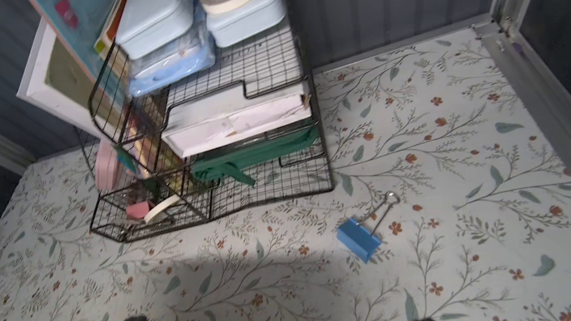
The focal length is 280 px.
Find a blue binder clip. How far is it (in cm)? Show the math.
Pixel: (355, 236)
Edges: (349, 248), (395, 194)
Apparent size = √((395 − 349)² + (248 − 194)²) = 71 px
Real size ≈ 10.1 cm
Distance from the camera = focal length × real size ÷ apparent size = 280 × 10.1 ÷ 71 = 39.8 cm
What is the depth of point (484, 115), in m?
0.408
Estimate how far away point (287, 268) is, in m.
0.394
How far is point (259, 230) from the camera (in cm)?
43.9
